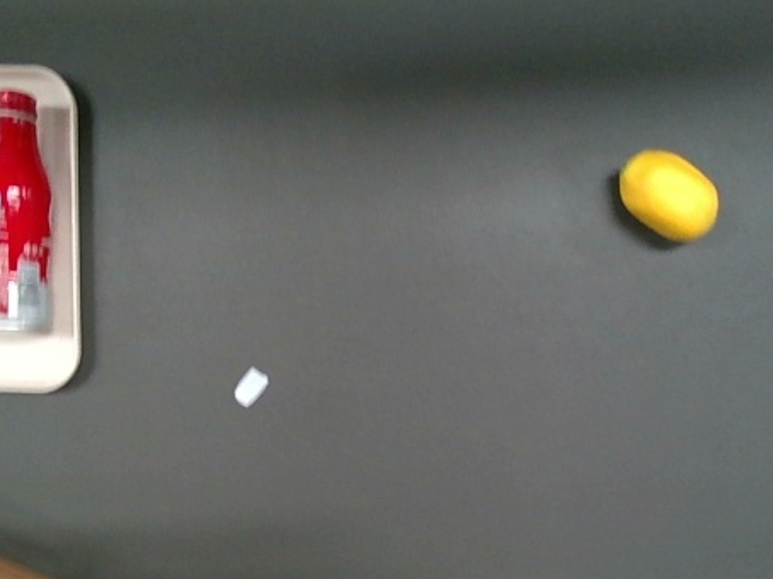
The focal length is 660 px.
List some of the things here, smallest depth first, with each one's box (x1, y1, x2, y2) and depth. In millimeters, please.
yellow lemon: [620, 150, 719, 242], 497 mm
small white block: [235, 368, 269, 407], 562 mm

